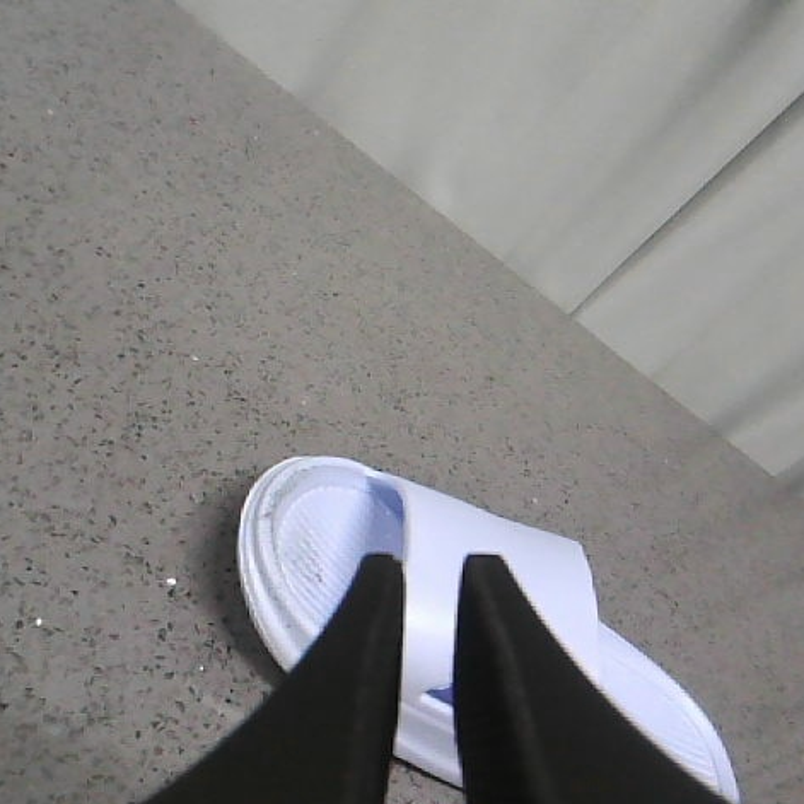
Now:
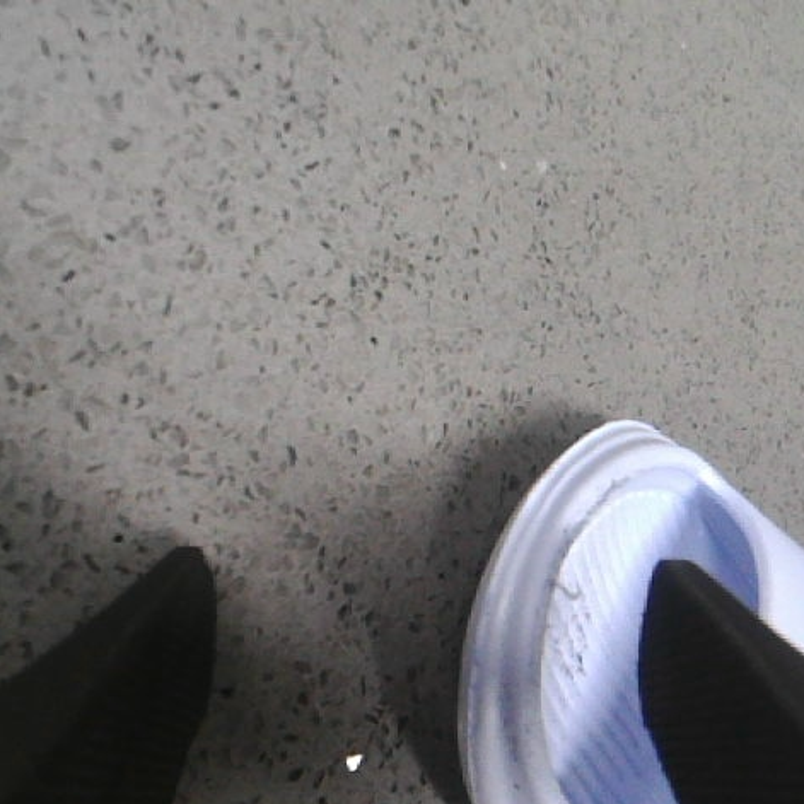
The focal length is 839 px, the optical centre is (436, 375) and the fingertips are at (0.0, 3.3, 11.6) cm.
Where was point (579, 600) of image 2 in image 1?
[306, 544]
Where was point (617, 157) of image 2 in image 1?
[270, 339]
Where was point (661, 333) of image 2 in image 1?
[336, 424]
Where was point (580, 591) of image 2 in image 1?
[305, 541]
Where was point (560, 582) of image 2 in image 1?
[283, 535]
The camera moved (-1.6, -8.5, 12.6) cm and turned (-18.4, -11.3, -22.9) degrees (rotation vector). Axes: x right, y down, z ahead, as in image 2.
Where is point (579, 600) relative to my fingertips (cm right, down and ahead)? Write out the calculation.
Match in image 1: (306, 544)
Lens distortion: small
With the camera's turn undone = (306, 544) rotated by (18.4, 11.3, 22.9) degrees = (469, 248)
Parallax in y = 248 - 600 = -352 px
Pixels from centre = 248 - 375 = -127 px
Depth = (focal length * move down - pixels from centre * move ahead) / parallax = (839 * (-8.5) - (-127) * 12.6) / (-352) = (-7131.5 - (-1600.2)) / (-352) = -5531.3 / (-352) = 15.7 cm
Right of the camera = (x - centre x) * depth / focal length = (579 - 436) * 15.7 / 839 = 2.7 cm
Down from the camera = (y - centre y) * depth / focal length = (600 - 375) * 15.7 / 839 = 4.2 cm
From the fingertips = (right, down, depth) - fingertips = (2.7, 4.2, 15.7) - (0.0, 3.3, 11.6) = (2.7, 0.9, 4.1) cm
Between the fingers? no
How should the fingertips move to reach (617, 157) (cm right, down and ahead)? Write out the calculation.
Match in image 1: (270, 339)
Lens distortion: small
With the camera's turn undone = (270, 339) rotated by (18.4, 11.3, 22.9) degrees = (513, 31)
Parallax in y = 31 - 157 = -126 px
Pixels from centre = 31 - 375 = -344 px
Depth = (focal length * move down - pixels from centre * move ahead) / parallax = (839 * (-8.5) - (-344) * 12.6) / (-126) = (-7131.5 - (-4334.4)) / (-126) = -2797.1 / (-126) = 22.2 cm
Right of the camera = (x - centre x) * depth / focal length = (617 - 436) * 22.2 / 839 = 4.8 cm
Down from the camera = (y - centre y) * depth / focal length = (157 - 375) * 22.2 / 839 = -5.8 cm
From the fingertips = (right, down, depth) - fingertips = (4.8, -5.8, 22.2) - (0.0, 3.3, 11.6) = (4.8, -9.1, 10.6) cm
Between the fingers? no
